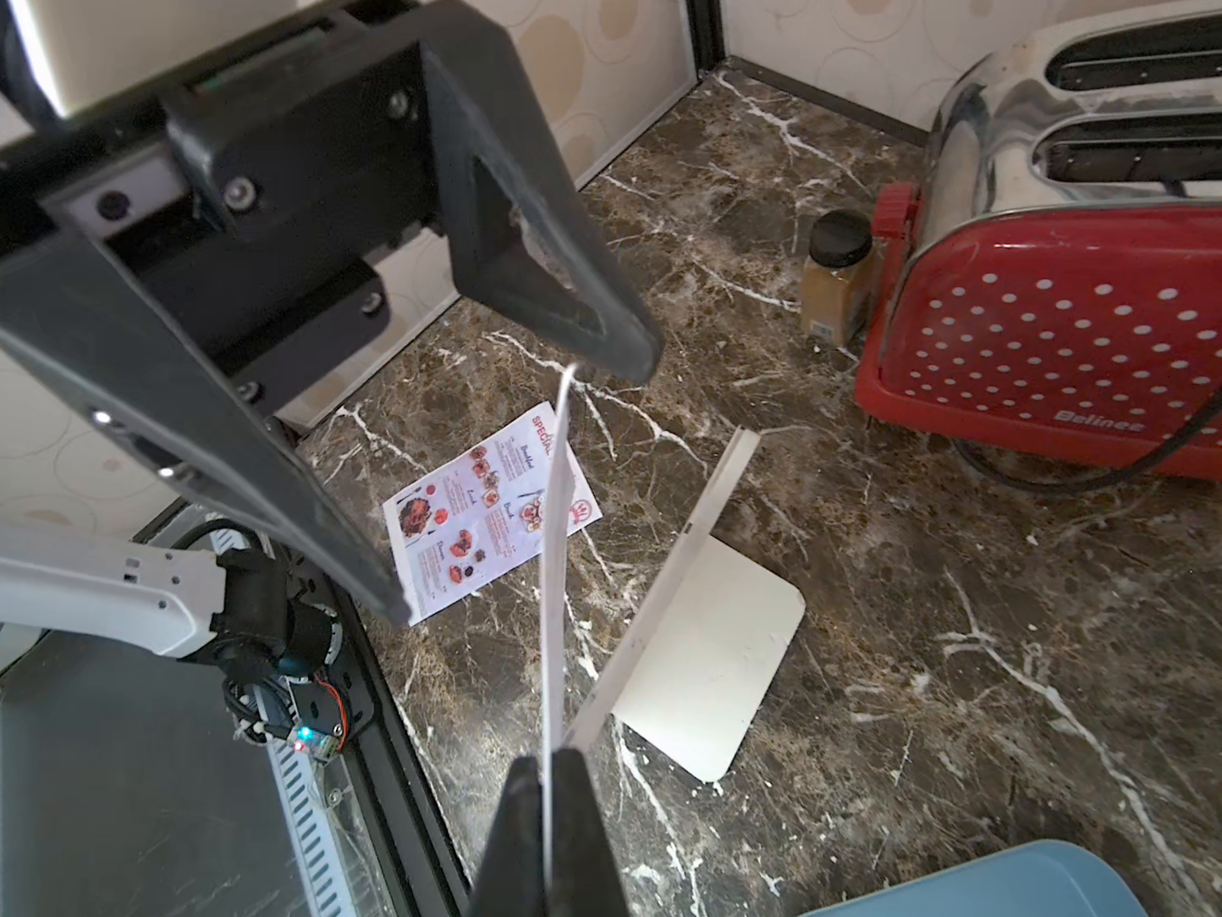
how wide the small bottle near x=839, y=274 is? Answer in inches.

The small bottle near x=839, y=274: about 2.1 in.

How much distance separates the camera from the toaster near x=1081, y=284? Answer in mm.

Around 292 mm.

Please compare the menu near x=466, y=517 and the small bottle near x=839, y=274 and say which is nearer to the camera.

It looks like the small bottle is nearer.

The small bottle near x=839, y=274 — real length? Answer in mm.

101 mm or so.

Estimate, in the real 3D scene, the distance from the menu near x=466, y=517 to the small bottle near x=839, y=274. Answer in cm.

Approximately 38.0 cm.

